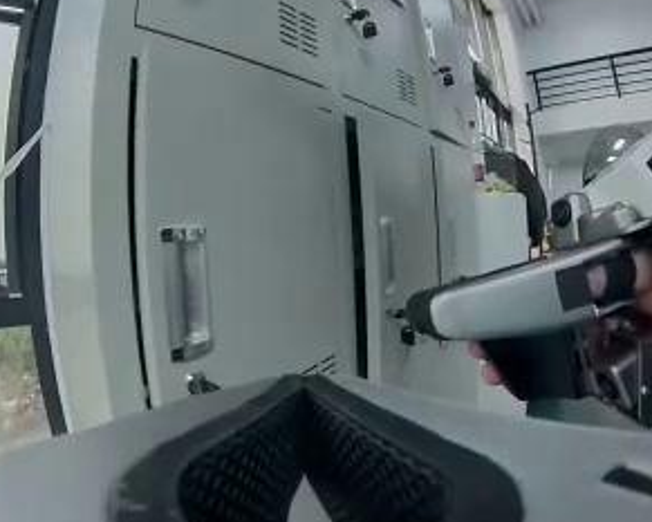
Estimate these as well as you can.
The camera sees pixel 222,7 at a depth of 28.6 centimeters.
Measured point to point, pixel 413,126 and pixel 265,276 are 43.9 centimeters apart.
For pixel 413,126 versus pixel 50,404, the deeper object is pixel 50,404.
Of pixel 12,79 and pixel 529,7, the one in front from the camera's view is pixel 12,79.
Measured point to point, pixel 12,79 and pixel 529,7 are 747.5 centimeters apart.
